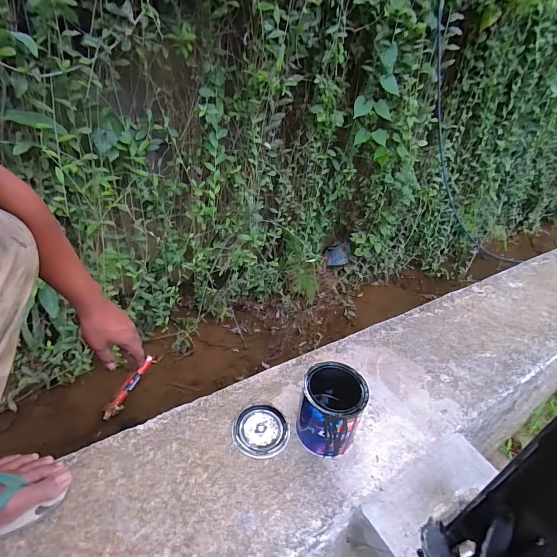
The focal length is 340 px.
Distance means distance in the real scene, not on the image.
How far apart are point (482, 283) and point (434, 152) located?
3.966 ft

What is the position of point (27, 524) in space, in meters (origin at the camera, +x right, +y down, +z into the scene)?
(-0.346, 0.340, 0.463)

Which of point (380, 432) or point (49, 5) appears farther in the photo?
point (49, 5)

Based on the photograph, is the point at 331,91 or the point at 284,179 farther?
the point at 284,179

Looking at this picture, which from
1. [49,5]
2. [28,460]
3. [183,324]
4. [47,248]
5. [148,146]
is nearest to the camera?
[47,248]

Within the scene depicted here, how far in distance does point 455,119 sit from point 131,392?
2.326m

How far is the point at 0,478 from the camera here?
18.71 inches

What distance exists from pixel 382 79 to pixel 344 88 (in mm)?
180

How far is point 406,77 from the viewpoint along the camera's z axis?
1.647 m

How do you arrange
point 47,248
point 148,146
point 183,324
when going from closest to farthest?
point 47,248
point 148,146
point 183,324

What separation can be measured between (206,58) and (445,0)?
1.251 metres

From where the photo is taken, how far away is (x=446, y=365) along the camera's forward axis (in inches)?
31.47

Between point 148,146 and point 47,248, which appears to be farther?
point 148,146

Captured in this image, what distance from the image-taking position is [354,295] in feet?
7.057

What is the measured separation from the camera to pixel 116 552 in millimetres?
455

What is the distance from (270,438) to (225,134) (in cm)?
111.8

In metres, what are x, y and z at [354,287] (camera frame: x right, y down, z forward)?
(0.488, 0.059, 2.145)

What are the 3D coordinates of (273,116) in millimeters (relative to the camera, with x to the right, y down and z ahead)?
(-19, -664, 1370)

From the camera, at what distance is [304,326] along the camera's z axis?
1871 millimetres

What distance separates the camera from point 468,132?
2.129 meters

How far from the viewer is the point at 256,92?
4.082ft

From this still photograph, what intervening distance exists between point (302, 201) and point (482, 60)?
4.136 ft

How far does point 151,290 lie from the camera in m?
1.443
